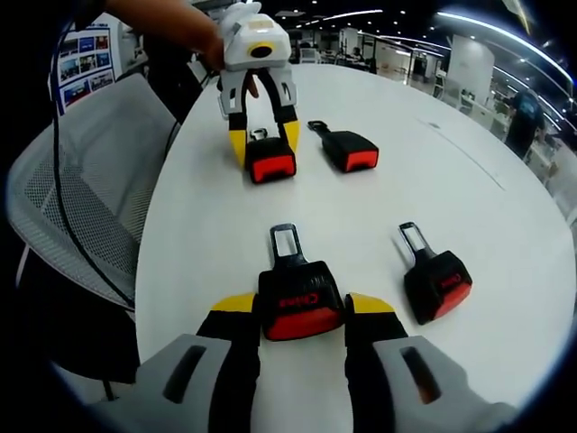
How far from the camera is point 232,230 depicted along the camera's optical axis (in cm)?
18.1

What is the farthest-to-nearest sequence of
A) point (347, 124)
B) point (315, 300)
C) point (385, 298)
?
point (347, 124) → point (385, 298) → point (315, 300)

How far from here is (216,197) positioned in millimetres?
214

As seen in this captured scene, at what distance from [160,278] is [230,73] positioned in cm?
24.2

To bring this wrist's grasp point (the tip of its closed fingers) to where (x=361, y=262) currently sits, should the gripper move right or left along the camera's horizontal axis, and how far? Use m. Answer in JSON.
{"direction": "right", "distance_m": 0.053}

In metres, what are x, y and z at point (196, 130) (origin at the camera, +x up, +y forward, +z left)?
(0.193, 0.375, 0.232)

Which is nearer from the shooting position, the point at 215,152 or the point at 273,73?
the point at 273,73

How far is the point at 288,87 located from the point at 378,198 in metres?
0.18

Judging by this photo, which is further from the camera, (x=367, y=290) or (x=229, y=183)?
(x=229, y=183)

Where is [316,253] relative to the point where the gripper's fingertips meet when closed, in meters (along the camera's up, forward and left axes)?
(0.026, 0.036, -0.015)

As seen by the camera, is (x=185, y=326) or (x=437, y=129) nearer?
(x=185, y=326)

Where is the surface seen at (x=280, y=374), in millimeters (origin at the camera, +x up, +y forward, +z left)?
(-111, 95, 10)

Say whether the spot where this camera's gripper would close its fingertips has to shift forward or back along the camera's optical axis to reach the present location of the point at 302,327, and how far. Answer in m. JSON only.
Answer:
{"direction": "back", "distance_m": 0.029}

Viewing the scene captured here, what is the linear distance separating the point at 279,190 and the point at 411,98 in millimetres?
762

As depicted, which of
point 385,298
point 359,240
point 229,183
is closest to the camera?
point 385,298

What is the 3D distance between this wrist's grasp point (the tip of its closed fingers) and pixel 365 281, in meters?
0.06

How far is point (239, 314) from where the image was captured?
0.08 m

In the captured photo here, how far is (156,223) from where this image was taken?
188mm

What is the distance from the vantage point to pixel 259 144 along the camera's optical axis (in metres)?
0.23

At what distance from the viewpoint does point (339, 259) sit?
0.16 metres

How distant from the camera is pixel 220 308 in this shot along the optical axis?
0.09 metres

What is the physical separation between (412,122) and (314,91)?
1.113 ft

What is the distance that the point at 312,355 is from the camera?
105 millimetres

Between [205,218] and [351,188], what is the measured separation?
17.0 cm

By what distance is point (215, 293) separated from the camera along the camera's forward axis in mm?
137

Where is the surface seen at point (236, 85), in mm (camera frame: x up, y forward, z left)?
(155, 187, 71)

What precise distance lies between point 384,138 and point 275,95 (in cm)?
22.1
